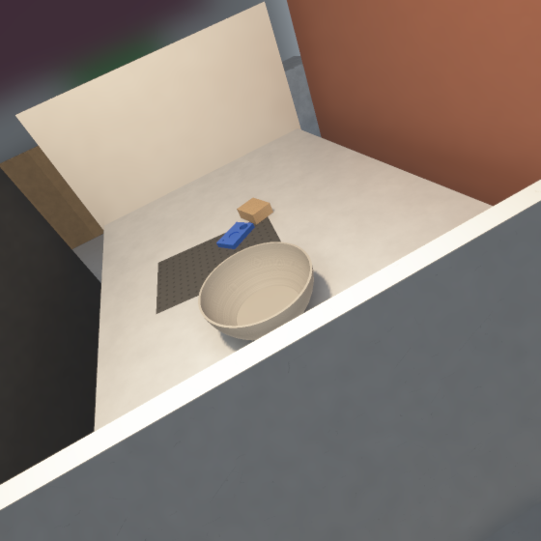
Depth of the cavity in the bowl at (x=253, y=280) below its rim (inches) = 2.9
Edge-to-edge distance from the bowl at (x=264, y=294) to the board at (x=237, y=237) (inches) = 6.2
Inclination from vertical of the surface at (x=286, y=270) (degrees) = 32
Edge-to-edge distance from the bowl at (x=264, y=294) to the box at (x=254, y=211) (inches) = 8.6
